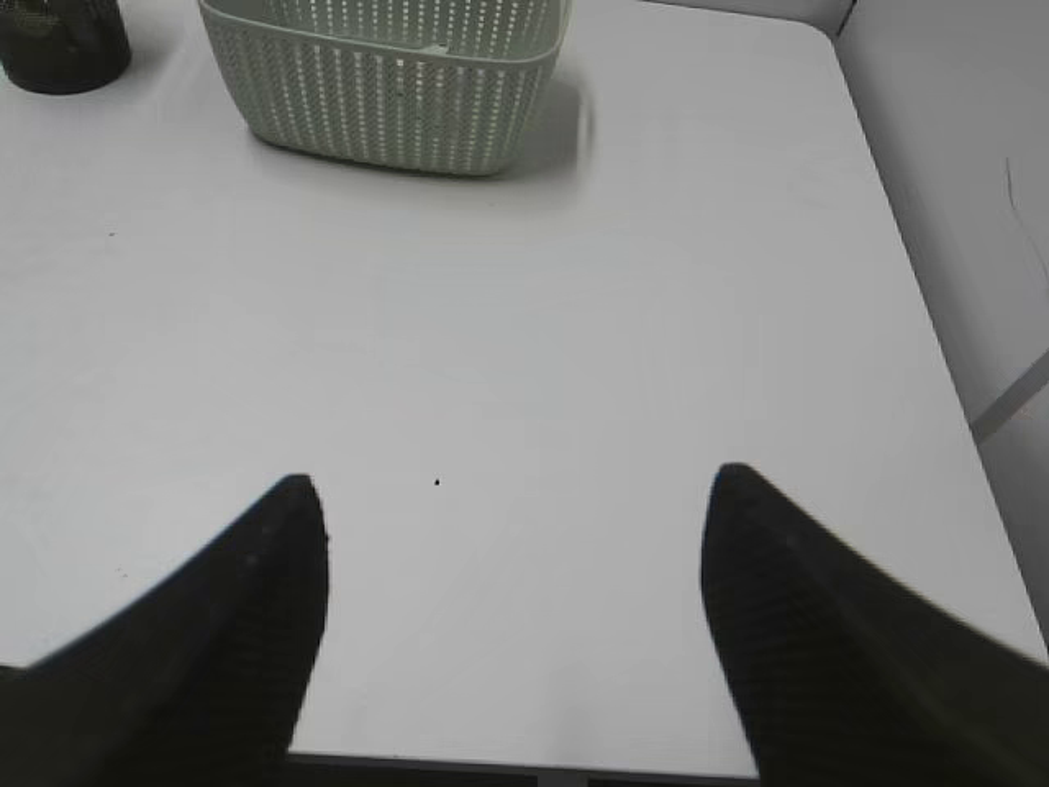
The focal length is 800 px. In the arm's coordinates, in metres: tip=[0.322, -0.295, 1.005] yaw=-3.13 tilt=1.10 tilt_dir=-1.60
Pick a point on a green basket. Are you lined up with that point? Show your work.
Green basket: at (392, 74)
Going straight down, the gripper lands: below the picture
Error right in the picture ≈ -0.051 m
Error up in the picture ≈ 0.335 m
Picture right, in the arm's axes = (cos(yaw), sin(yaw)) = (cos(-3.13), sin(-3.13)) = (-1.000, -0.012)
Picture up, in the arm's axes = (-sin(yaw), cos(yaw)) = (0.012, -1.000)
Move = error right · picture right + error up · picture up = -0.051 · (-1.000, -0.012) + 0.335 · (0.012, -1.000) = (0.055, -0.334) m
New position = tip + move = (0.322, -0.295) + (0.055, -0.334) = (0.377, -0.629) m
Length of the move = √(0.055² + (-0.334)²) = 0.338 m
Lined up (within 0.02 m)? 0.338 ≥ 0.02, so no
